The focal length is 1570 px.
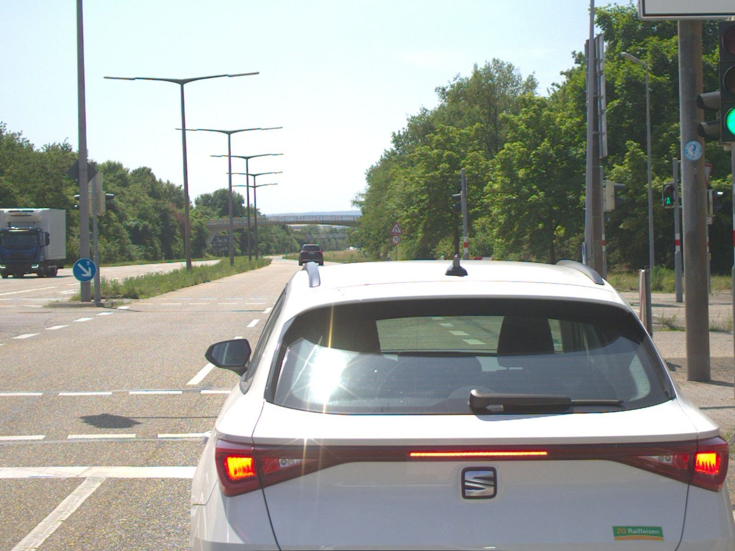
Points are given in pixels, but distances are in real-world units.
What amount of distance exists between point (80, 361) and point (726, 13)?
9120 mm

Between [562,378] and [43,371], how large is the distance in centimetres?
1502

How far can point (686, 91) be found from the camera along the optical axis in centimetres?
5955

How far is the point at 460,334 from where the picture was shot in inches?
187

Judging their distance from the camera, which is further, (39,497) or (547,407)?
(39,497)

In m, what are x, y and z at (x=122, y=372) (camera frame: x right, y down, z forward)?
(-2.89, 1.14, 18.61)

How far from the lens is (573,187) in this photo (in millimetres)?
62958

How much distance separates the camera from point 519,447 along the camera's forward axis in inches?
169

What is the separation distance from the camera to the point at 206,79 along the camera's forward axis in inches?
2736

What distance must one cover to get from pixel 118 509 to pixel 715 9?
32.1 feet

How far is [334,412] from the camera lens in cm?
447

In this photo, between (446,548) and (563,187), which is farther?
(563,187)

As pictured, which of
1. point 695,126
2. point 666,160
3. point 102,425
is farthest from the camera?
point 695,126

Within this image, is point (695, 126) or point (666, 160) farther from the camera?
point (695, 126)

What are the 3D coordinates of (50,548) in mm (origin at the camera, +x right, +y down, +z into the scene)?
(-1602, 1371, 7953)

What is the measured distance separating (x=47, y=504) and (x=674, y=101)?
53.3m

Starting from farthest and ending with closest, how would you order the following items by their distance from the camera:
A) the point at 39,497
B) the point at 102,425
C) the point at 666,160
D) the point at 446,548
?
1. the point at 666,160
2. the point at 102,425
3. the point at 39,497
4. the point at 446,548

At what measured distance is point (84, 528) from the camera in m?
8.45

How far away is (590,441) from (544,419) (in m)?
0.16

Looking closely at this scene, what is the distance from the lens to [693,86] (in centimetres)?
6013

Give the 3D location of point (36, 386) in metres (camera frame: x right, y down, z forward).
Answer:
(-3.55, 1.18, 16.87)

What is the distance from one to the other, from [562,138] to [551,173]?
185 centimetres

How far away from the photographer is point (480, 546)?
4235 mm
